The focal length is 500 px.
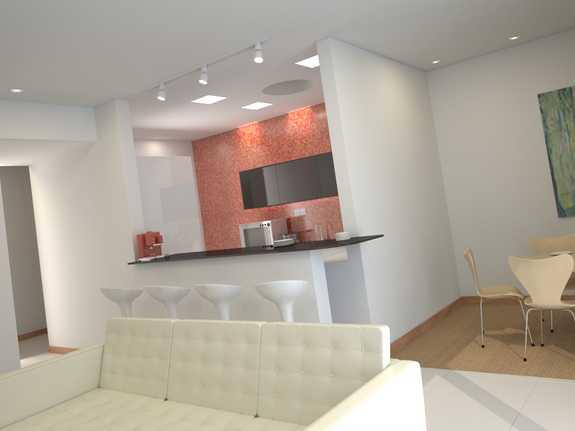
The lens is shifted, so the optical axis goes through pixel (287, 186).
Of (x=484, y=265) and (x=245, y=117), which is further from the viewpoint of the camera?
(x=245, y=117)

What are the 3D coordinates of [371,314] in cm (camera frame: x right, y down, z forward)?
(80, 123, 476)

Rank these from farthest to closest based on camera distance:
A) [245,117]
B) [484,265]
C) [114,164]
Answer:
[245,117] → [484,265] → [114,164]

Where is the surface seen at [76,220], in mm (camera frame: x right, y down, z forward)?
(-2835, 458, 6666)

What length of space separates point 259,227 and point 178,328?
492cm

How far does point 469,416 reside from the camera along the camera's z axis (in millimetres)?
3360

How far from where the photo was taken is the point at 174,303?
4.94 meters

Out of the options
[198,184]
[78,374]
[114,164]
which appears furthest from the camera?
[198,184]

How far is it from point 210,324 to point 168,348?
0.42 m

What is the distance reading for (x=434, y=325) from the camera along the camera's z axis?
581 cm

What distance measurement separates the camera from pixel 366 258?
483 centimetres

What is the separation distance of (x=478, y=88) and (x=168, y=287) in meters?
4.57

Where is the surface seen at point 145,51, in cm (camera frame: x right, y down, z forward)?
(-131, -125, 460)

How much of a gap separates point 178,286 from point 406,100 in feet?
11.5

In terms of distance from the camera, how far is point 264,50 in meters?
5.03

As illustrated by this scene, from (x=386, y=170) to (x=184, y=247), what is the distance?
9.76ft

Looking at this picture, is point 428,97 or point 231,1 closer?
point 231,1

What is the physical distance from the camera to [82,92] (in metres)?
5.61

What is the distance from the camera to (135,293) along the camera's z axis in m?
5.37

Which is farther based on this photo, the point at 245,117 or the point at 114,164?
the point at 245,117

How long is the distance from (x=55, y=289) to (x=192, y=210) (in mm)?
2283

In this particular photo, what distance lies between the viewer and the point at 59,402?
3450 mm

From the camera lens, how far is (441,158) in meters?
6.78
